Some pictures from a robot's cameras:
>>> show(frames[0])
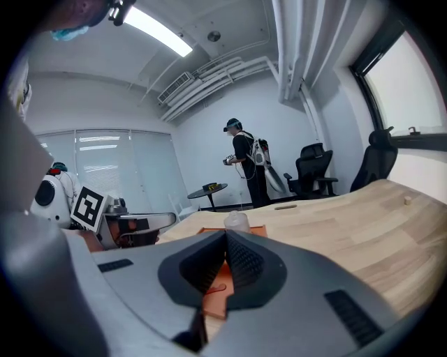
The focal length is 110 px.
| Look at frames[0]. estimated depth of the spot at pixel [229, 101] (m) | 2.0 |
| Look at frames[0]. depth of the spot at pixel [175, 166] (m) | 2.5 |
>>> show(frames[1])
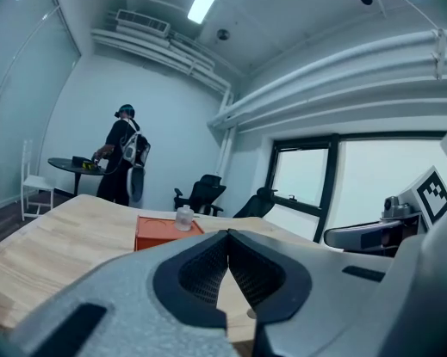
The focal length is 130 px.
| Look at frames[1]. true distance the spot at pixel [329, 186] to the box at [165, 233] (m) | 1.5 |
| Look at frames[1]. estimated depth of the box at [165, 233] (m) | 0.4 |
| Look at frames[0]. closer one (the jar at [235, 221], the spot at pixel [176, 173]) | jar at [235, 221] |
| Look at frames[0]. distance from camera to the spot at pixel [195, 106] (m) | 2.3 |
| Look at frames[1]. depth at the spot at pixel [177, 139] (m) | 2.1 |
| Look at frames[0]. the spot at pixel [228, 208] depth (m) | 2.4 |
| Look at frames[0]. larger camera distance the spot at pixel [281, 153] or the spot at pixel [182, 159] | spot at pixel [182, 159] |
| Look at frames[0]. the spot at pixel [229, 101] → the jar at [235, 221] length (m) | 2.4 |
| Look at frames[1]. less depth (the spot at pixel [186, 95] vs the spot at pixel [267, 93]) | spot at pixel [267, 93] |
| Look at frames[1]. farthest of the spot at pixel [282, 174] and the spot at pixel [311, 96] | spot at pixel [282, 174] |
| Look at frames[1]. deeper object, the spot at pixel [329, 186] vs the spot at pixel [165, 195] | spot at pixel [165, 195] |
